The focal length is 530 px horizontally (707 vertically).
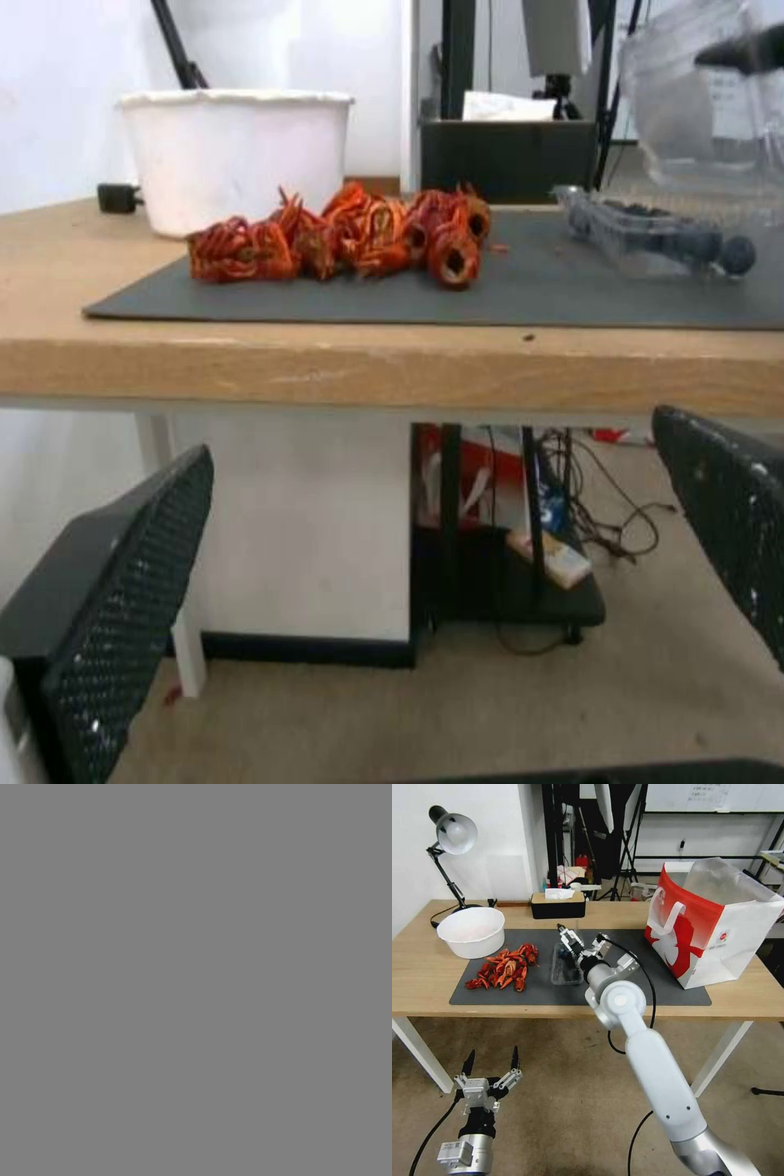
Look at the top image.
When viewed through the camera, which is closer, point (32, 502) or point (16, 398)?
point (16, 398)

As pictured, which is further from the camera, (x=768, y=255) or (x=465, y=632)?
(x=465, y=632)

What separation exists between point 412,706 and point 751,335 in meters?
0.975

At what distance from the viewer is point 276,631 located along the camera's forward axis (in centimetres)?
115.2

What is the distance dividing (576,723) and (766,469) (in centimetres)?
112.2

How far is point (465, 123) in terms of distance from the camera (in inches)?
26.82

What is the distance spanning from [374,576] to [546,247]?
30.84 inches

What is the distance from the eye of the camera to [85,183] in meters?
0.900

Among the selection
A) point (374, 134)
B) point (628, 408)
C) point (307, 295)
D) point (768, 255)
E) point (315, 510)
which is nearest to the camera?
point (628, 408)

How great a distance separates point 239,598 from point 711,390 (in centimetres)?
107.2

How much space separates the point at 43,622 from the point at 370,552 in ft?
3.376

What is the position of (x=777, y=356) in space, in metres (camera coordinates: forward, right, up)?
(0.230, 0.167, 0.011)

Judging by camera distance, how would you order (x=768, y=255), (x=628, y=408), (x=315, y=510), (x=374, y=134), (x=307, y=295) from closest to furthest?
(x=628, y=408)
(x=307, y=295)
(x=768, y=255)
(x=374, y=134)
(x=315, y=510)

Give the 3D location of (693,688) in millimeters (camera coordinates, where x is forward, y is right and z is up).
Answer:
(1112, 634, -469)

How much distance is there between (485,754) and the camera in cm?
99.9

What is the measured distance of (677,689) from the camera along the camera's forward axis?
1111 millimetres

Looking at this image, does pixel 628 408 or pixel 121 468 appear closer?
pixel 628 408

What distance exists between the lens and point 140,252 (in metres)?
0.448

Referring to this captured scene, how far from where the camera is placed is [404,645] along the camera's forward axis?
44.64 inches

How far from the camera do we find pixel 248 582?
1124 mm

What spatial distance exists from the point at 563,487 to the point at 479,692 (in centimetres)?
59.2

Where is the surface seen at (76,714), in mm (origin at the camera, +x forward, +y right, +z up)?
(73, -44, -34)

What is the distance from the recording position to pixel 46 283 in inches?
14.19
